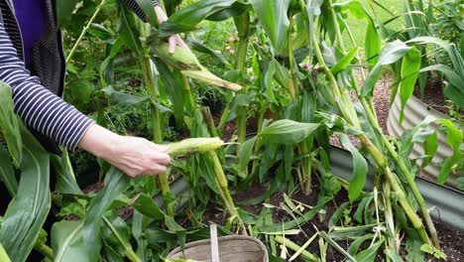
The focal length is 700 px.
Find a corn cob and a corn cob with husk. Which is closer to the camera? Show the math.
Corn cob: at (194, 146), depth ≈ 155.7 cm
Corn cob with husk: at (189, 65), depth ≈ 175.2 cm
Compare the depths: 155.7 < 175.2
Answer: corn cob
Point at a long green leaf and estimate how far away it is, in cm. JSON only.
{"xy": [356, 169], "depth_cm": 192.0}
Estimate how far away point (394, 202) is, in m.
2.152
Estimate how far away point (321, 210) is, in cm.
228.4
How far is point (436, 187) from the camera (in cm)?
223.7
